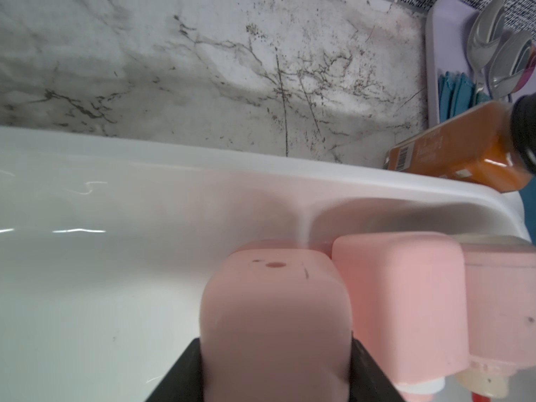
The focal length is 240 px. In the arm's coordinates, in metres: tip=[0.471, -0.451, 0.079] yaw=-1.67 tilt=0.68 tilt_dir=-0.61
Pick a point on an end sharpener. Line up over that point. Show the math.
End sharpener: pixel (274, 311)
Spot straight below the gripper: (271, 349)
Offset right in the image ≈ -0.009 m
Offset up in the image ≈ 0.021 m
Image right, in the arm's axes = (cos(yaw), sin(yaw)) = (cos(-1.67), sin(-1.67)) = (-0.099, -0.995)
Image up, in the arm's axes = (-sin(yaw), cos(yaw)) = (0.995, -0.099)
Move = offset right × image right + offset up × image up = -0.009 × (-0.099, -0.995) + 0.021 × (0.995, -0.099) = (0.022, 0.007) m
Goal = tip + move = (0.471, -0.451) + (0.022, 0.007) = (0.493, -0.444) m
Length of the move = √(0.022² + 0.007²) = 0.023 m
Lined up before moving (within 0.02 m)? 0.023 ≥ 0.02, so no
